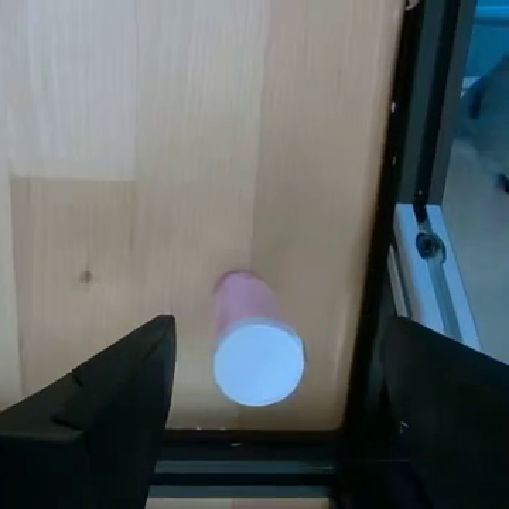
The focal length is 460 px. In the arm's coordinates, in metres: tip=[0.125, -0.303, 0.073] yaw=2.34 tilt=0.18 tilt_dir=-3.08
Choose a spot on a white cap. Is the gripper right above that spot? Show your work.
White cap: pixel (260, 359)
Where the gripper would land: (256, 299)
Offset right in the image ≈ 0.000 m
Offset up in the image ≈ -0.015 m
Image right, in the arm's axes = (cos(yaw), sin(yaw)) = (cos(2.34), sin(2.34)) = (-0.696, 0.718)
Image up, in the arm's axes = (-sin(yaw), cos(yaw)) = (-0.718, -0.696)
Move = offset right * image right + offset up * image up = 0.000 * (-0.696, 0.718) + (-0.015) * (-0.718, -0.696) = (0.011, 0.010) m
New position = tip + move = (0.125, -0.303) + (0.011, 0.010) = (0.136, -0.293) m
Length of the move = sqrt(0.011^2 + 0.010^2) = 0.015 m
Lined up (within 0.02 m)? 0.015 < 0.02, so yes
